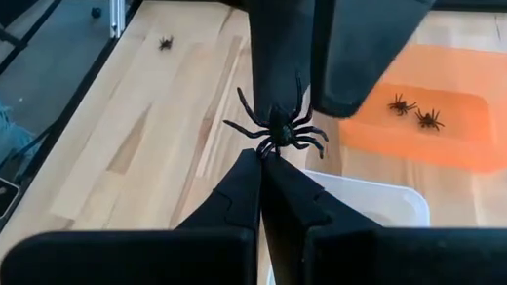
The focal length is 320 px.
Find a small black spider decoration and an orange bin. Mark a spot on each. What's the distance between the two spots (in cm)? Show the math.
Small black spider decoration: at (399, 105), depth ~ 40.7 cm
Orange bin: at (473, 84), depth ~ 39.0 cm
Difference across the image ~ 8.8 cm
Depth difference = 40.7 - 39.0 = 1.7 cm
Distance = sqrt(difference across the image**2 + depth difference**2) = sqrt(8.8**2 + 1.7**2) = 9.0 cm
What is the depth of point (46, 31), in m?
2.097
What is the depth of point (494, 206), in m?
0.327
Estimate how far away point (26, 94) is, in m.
1.783
